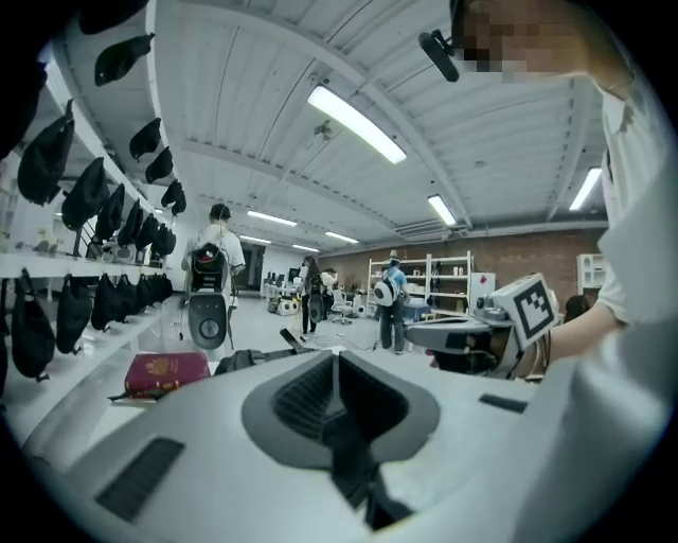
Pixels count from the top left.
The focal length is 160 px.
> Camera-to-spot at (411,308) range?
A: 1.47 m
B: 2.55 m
B
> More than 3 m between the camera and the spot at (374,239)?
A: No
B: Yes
B
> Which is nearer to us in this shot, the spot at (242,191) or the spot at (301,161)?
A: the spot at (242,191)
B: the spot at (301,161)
B
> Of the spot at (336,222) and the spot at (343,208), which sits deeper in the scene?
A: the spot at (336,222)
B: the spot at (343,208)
A
